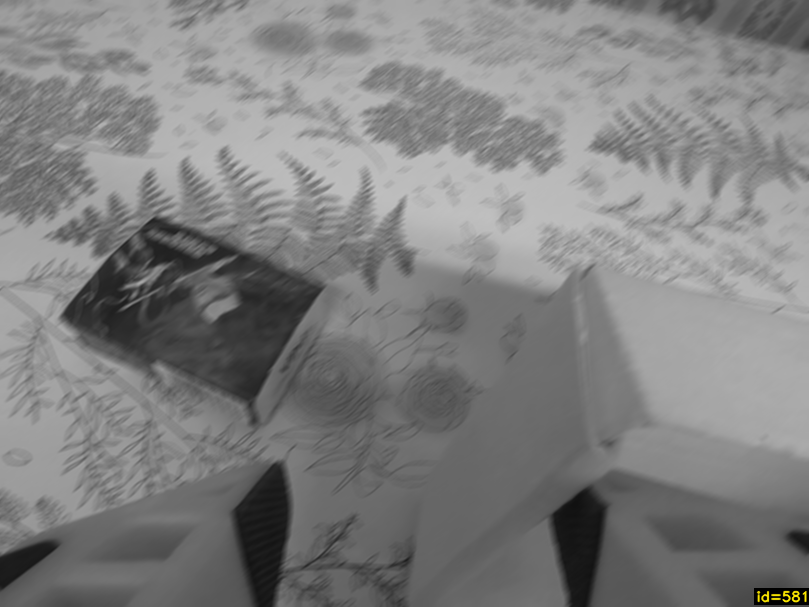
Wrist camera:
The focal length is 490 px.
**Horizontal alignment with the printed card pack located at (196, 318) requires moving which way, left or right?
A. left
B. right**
A

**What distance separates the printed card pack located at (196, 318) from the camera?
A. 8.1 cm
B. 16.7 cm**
B

